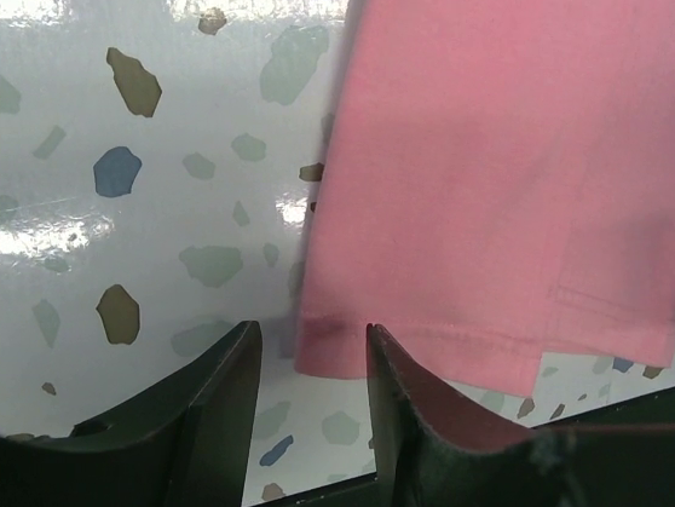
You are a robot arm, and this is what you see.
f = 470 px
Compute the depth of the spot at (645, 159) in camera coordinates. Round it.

0.20 meters

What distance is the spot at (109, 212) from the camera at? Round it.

0.14 meters

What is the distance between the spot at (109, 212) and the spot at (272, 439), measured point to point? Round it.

0.10 meters

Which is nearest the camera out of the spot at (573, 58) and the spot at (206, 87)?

The spot at (206, 87)

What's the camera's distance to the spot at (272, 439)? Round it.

0.18 meters

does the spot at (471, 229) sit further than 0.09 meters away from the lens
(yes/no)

Yes

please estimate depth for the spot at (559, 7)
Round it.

0.17 meters

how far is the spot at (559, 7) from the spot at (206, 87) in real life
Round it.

0.13 meters

